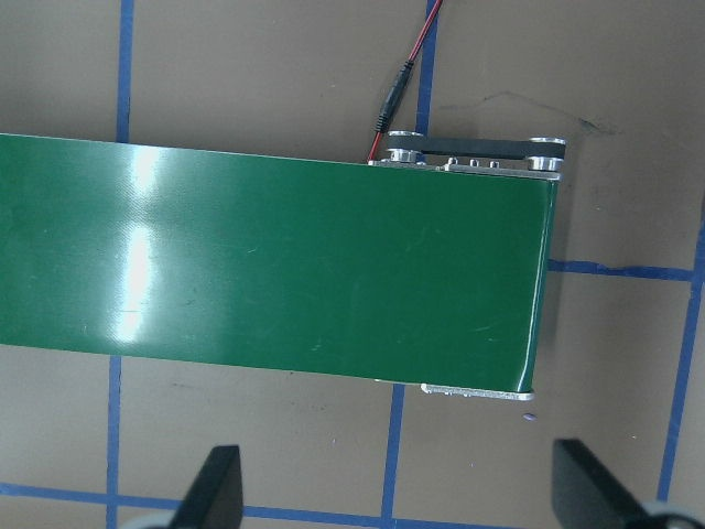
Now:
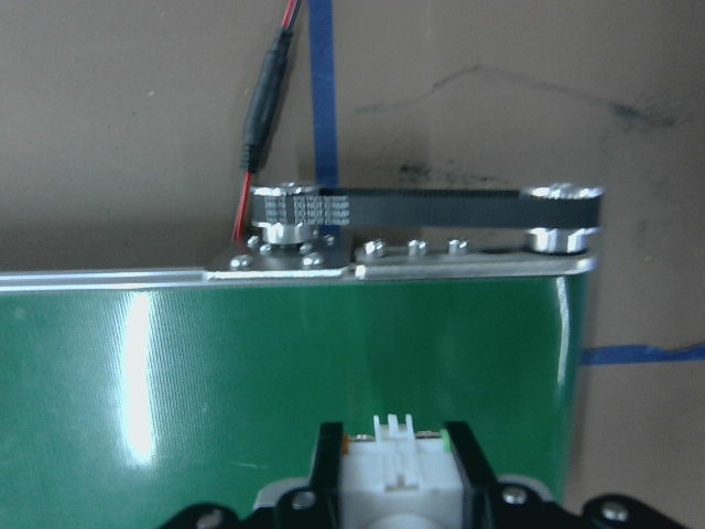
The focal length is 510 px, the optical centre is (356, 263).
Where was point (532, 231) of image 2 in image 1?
[531, 158]
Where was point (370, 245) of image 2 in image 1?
[450, 159]
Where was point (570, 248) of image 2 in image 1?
[549, 168]
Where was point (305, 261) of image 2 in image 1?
[418, 163]
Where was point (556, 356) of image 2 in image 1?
[540, 225]
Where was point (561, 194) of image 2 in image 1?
[546, 140]
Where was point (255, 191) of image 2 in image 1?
[389, 133]
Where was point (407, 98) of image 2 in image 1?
[469, 103]
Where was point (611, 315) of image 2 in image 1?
[576, 242]
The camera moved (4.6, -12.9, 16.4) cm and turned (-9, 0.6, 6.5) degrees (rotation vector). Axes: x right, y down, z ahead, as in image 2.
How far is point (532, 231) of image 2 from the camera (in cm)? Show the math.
In image 1: (531, 158)
Lens distortion: small
Without the rotation = (531, 158) rotated by (9, -0.6, -6.5) degrees = (515, 51)
Parallax in y = 51 - 231 = -180 px
Pixels from centre = 51 - 263 = -212 px
Depth = (focal length * move down - pixels from centre * move ahead) / parallax = (510 * (-12.9) - (-212) * 16.4) / (-180) = (-6579 - (-3476.8)) / (-180) = -3102.2 / (-180) = 17.2 cm
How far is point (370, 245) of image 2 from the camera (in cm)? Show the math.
In image 1: (450, 159)
Lens distortion: small
Without the rotation = (450, 159) rotated by (9, -0.6, -6.5) degrees = (431, 62)
Parallax in y = 62 - 245 = -183 px
Pixels from centre = 62 - 263 = -201 px
Depth = (focal length * move down - pixels from centre * move ahead) / parallax = (510 * (-12.9) - (-201) * 16.4) / (-183) = (-6579 - (-3296.4)) / (-183) = -3282.6 / (-183) = 17.9 cm
